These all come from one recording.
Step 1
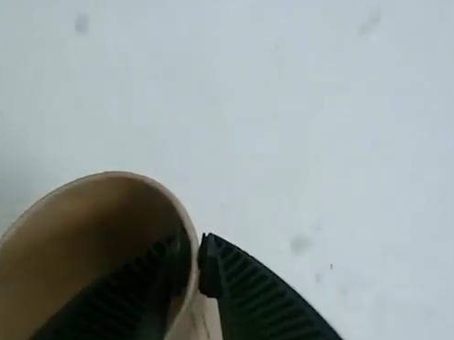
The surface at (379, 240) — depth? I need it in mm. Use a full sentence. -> The distance between the lens and the surface at (379, 240) is 308 mm.
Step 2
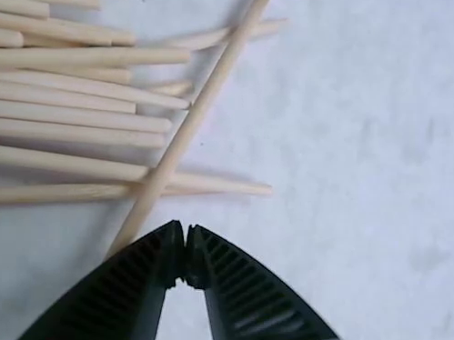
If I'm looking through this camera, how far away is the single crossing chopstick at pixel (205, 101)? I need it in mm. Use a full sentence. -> The camera depth at the single crossing chopstick at pixel (205, 101) is 152 mm.
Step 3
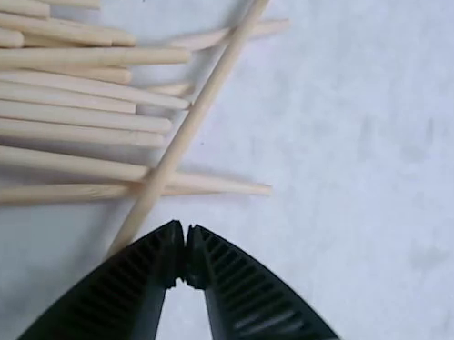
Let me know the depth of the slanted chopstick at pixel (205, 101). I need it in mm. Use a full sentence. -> The picture puts the slanted chopstick at pixel (205, 101) at a depth of 159 mm.
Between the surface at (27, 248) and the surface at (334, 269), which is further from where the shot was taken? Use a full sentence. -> Of the surface at (334, 269) and the surface at (27, 248), the one farther from the camera is the surface at (334, 269).
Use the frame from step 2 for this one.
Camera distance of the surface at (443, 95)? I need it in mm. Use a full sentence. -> The surface at (443, 95) is at a depth of 196 mm.
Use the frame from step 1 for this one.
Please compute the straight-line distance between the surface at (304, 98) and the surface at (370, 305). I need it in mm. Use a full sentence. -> The actual distance between the surface at (304, 98) and the surface at (370, 305) is close to 160 mm.
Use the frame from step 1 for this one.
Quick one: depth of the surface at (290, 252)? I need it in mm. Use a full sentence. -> The camera is separated from the surface at (290, 252) by 295 mm.
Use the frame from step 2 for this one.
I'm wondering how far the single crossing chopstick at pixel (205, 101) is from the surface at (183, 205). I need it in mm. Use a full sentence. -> The distance of the surface at (183, 205) from the single crossing chopstick at pixel (205, 101) is about 39 mm.
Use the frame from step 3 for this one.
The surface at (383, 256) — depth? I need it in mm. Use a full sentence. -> The distance between the lens and the surface at (383, 256) is 177 mm.
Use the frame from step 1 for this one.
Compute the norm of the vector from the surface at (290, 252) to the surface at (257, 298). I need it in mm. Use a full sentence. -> The surface at (290, 252) and the surface at (257, 298) sit about 199 mm from each other.
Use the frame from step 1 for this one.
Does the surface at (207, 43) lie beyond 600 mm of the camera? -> Nope
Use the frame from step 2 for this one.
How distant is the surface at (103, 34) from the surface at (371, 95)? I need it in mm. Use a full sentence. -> Going straight from the surface at (371, 95) to the surface at (103, 34) covers 114 mm.
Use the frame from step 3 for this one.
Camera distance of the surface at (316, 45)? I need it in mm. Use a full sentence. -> Measured from the camera, the surface at (316, 45) is 182 mm away.
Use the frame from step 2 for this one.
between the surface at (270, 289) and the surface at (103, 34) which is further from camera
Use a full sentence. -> Comparing the surface at (103, 34) and the surface at (270, 289), the more distant object is the surface at (103, 34).
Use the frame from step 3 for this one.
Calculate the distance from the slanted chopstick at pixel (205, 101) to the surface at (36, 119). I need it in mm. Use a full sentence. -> The distance separating the slanted chopstick at pixel (205, 101) and the surface at (36, 119) is roughly 61 mm.
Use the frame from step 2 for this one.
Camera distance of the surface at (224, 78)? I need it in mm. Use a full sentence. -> The surface at (224, 78) is at a depth of 158 mm.
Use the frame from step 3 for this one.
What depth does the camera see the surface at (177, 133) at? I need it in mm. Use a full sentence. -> In camera coordinates, the surface at (177, 133) has a depth of 155 mm.
